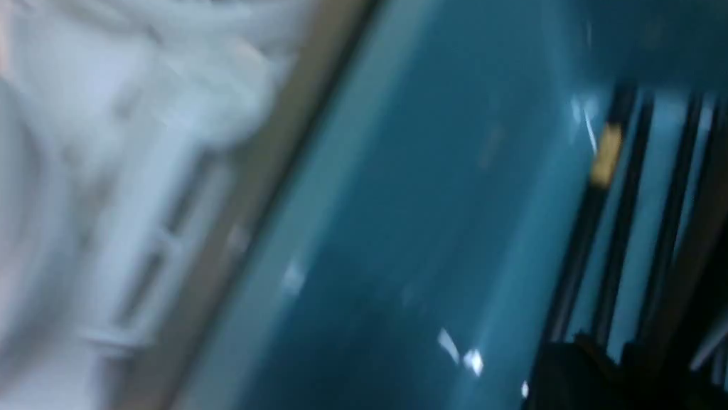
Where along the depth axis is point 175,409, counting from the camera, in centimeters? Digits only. 14.6
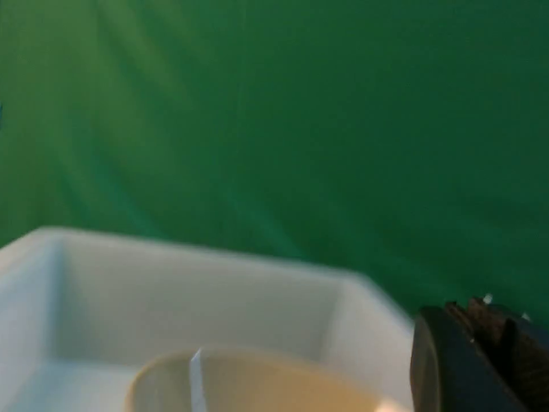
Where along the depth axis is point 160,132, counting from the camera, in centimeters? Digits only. 67.5
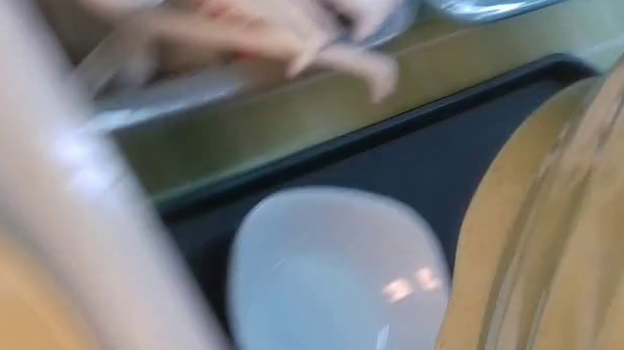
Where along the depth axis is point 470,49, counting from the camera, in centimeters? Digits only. 61.1
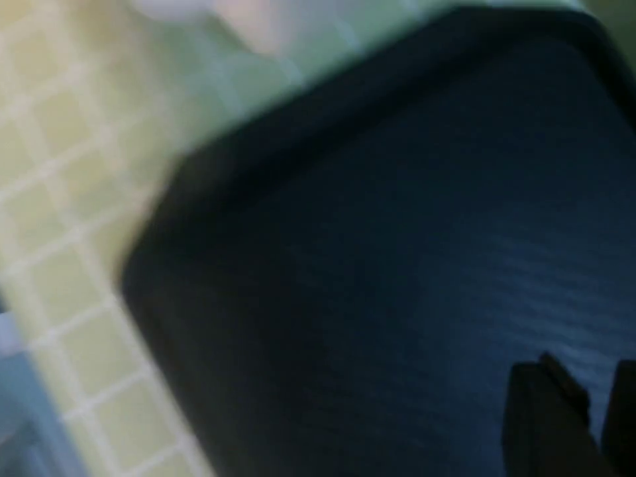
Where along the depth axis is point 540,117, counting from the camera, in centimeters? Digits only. 33.7
